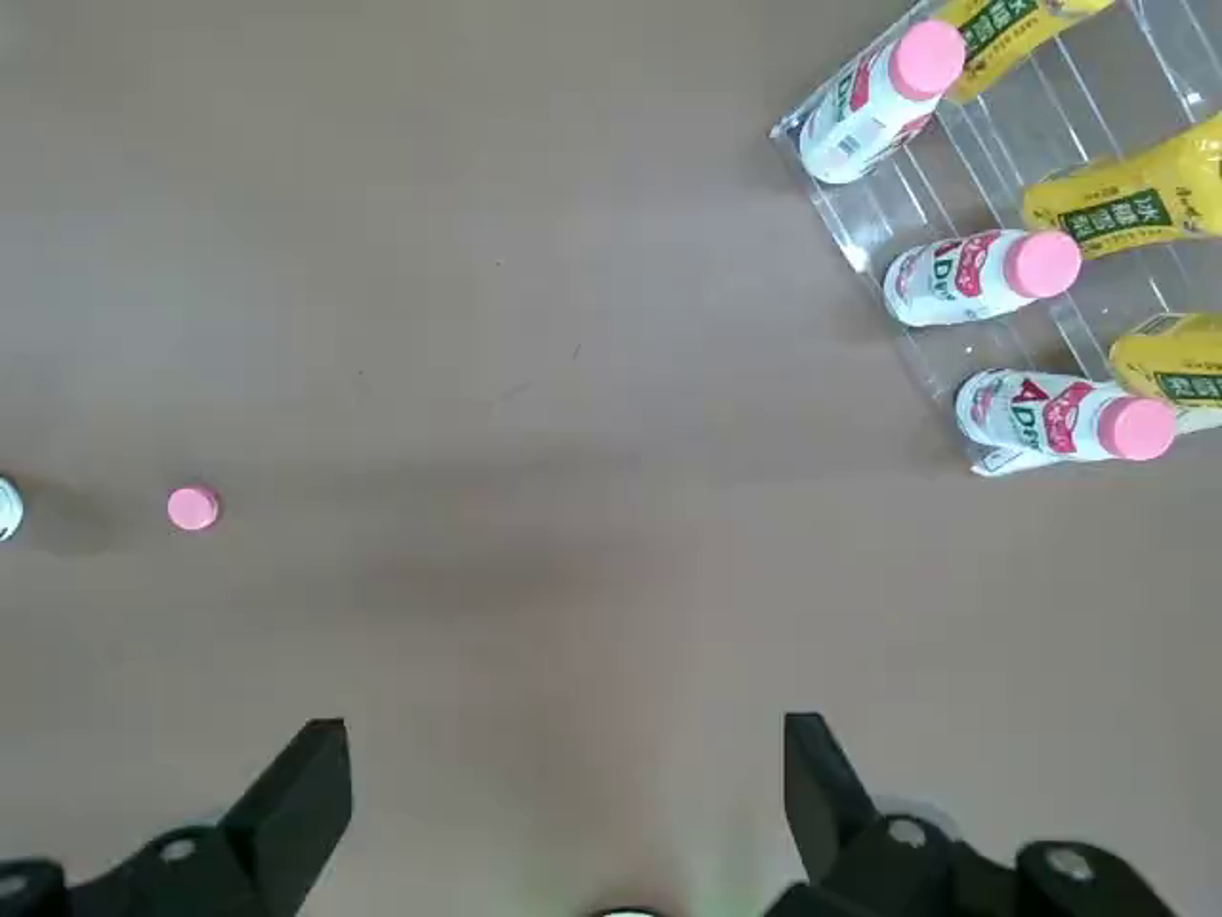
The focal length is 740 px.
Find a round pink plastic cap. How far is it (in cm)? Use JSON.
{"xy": [930, 52], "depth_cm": 42.0}
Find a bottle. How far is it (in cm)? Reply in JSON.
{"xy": [875, 106], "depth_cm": 46.1}
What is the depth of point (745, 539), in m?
0.675
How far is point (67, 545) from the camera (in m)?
0.677
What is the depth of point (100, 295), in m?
0.641
